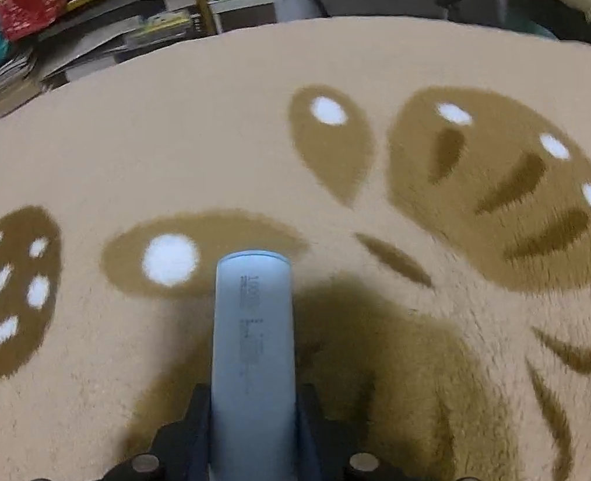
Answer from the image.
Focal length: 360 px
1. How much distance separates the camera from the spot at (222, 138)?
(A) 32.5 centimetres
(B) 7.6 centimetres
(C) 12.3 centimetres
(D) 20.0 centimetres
(D)
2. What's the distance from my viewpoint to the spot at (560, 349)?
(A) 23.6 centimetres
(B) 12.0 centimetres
(B)
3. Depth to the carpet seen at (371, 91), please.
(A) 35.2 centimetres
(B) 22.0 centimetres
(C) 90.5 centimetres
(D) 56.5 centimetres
(B)
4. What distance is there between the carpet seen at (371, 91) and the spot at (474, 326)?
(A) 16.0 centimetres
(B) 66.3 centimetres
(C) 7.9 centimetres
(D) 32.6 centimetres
(A)
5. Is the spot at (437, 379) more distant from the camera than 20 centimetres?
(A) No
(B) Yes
(A)
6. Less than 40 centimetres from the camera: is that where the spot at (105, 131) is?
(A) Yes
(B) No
(A)
